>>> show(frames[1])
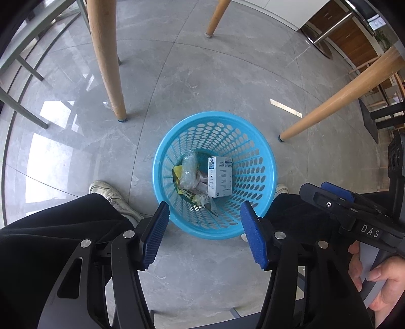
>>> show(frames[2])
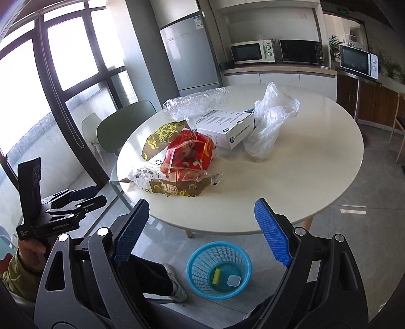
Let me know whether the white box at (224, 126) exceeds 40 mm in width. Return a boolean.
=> True
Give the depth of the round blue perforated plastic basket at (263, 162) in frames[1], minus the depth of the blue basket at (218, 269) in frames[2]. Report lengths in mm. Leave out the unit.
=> -321
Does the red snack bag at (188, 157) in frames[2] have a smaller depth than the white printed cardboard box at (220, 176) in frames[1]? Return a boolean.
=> True
